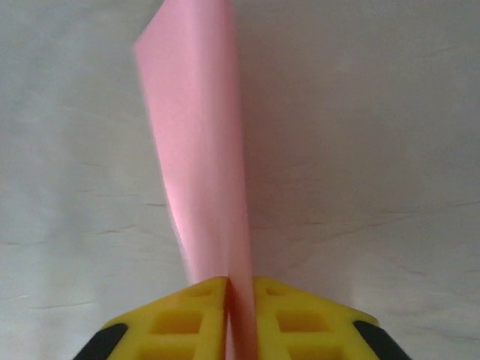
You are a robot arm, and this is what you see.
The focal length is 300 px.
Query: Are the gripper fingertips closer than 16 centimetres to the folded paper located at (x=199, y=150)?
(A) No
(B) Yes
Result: (B) Yes
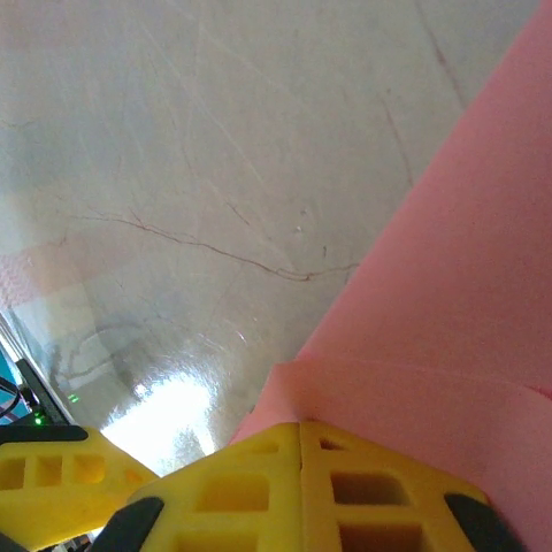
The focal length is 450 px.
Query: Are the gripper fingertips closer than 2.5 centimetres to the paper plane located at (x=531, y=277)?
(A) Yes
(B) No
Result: (B) No
